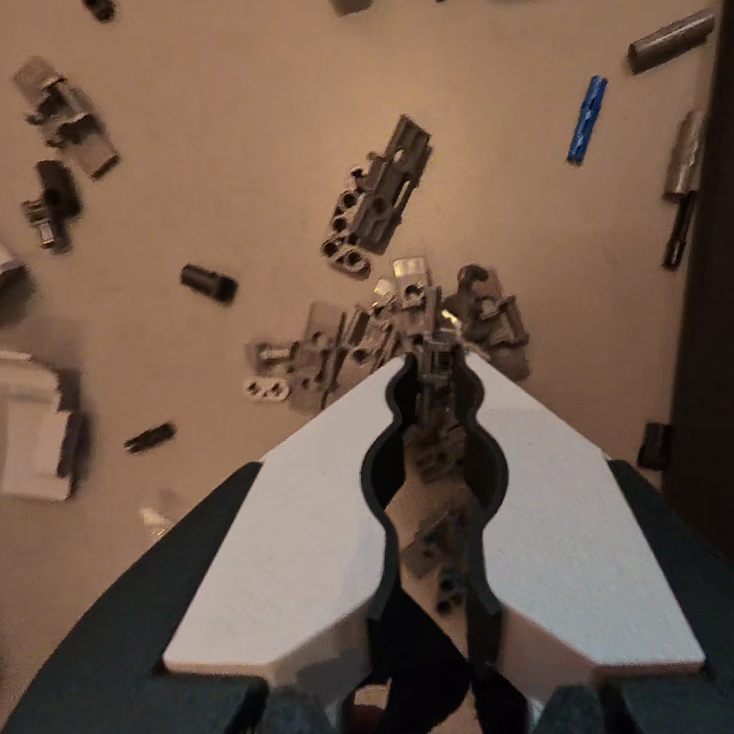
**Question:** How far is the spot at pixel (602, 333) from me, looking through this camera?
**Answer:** ~172 mm

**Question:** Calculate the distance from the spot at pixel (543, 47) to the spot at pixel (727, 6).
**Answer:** ~54 mm

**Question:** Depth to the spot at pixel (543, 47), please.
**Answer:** ~171 mm

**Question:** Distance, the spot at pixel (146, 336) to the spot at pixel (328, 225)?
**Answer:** ~75 mm

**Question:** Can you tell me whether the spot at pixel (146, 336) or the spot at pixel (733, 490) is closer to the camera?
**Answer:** the spot at pixel (733, 490)

